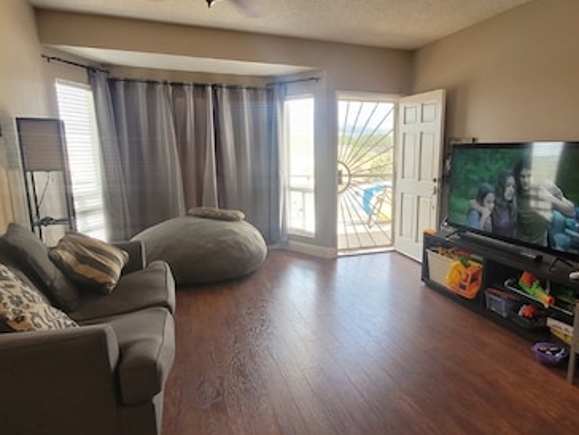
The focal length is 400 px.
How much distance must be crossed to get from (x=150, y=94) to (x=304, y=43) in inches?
70.5

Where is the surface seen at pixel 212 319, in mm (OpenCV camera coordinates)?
(-574, 788, 3123)

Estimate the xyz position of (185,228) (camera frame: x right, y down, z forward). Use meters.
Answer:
(-0.98, 0.11, 3.98)

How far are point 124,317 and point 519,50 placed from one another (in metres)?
3.47

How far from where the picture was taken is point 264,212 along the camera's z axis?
16.9 feet

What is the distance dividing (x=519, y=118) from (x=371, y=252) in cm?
238

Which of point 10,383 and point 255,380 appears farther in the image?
point 255,380

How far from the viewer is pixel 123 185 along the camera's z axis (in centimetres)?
463

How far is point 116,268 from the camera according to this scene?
2.59 m

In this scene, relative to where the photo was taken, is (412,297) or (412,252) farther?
(412,252)

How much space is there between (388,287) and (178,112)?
307 centimetres

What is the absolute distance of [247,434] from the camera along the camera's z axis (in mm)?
1834

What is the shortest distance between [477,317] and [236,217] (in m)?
2.57

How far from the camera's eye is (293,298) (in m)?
3.49

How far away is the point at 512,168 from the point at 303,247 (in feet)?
9.19

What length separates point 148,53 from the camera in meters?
3.97

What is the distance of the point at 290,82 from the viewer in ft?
15.7

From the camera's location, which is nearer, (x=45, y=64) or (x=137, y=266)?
(x=137, y=266)

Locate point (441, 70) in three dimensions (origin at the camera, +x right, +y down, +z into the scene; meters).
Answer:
(1.63, -1.55, 4.13)

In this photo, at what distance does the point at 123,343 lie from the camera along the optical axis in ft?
5.96

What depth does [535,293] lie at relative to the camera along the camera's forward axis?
8.29 ft

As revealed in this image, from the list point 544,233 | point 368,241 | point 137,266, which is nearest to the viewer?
point 544,233

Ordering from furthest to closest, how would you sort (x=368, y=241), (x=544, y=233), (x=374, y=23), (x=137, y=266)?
1. (x=368, y=241)
2. (x=374, y=23)
3. (x=137, y=266)
4. (x=544, y=233)
